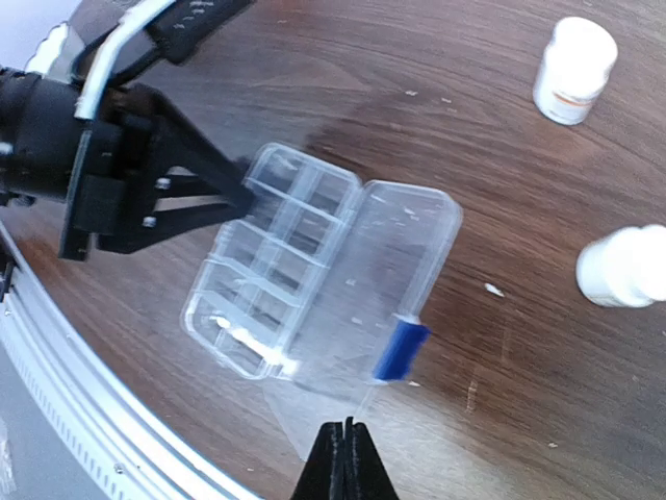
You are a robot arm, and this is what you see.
A string stretched from the spot at 621,215 to the spot at 337,28 would measure 22.3 cm.
Of the two, the spot at 102,276 and the spot at 621,215, the farther is the spot at 102,276.
When the spot at 337,28 and the spot at 99,243 are compared by distance to the camera, the closer is the spot at 99,243.
Measured from the camera, the closer of the spot at 592,373 and the spot at 301,443 is the spot at 592,373.
The spot at 477,386 has a depth from the camera of 16.4 cm.
The straight-line distance between the spot at 102,276 and the spot at 99,243 is 15.0 cm.
